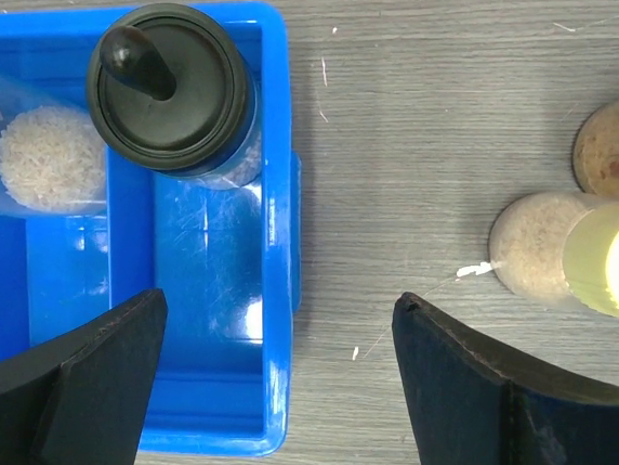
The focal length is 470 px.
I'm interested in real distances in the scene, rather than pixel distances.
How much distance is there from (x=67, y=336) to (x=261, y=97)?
134mm

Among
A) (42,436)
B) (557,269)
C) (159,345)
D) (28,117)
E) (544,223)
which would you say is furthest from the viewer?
(544,223)

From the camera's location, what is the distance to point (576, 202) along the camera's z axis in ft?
0.754

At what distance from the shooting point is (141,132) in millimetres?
172

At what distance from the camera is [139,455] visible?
29.6 centimetres

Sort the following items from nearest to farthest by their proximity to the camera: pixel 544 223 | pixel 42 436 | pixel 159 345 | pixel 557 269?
pixel 42 436 < pixel 159 345 < pixel 557 269 < pixel 544 223

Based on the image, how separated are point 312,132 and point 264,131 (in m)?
0.088

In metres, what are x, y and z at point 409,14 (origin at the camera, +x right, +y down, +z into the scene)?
(0.058, -0.128, 0.280)

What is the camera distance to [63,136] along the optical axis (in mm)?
226

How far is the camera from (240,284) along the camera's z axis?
0.286 m

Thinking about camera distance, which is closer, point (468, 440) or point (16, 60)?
point (468, 440)

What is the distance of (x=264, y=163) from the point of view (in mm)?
202

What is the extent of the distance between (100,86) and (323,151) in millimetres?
141

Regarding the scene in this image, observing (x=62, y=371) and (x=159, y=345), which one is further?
(x=159, y=345)

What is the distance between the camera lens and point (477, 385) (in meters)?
0.085

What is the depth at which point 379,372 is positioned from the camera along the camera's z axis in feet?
0.948

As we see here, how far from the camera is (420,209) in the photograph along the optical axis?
28.4cm

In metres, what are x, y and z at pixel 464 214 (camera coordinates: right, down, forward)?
(0.092, -0.011, 0.284)

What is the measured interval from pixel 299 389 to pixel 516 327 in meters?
0.137

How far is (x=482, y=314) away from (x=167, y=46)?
22.7 centimetres

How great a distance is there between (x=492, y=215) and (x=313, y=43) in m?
0.148

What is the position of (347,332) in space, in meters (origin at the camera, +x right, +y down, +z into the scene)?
(0.023, 0.061, 0.289)

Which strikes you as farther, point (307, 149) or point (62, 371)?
point (307, 149)
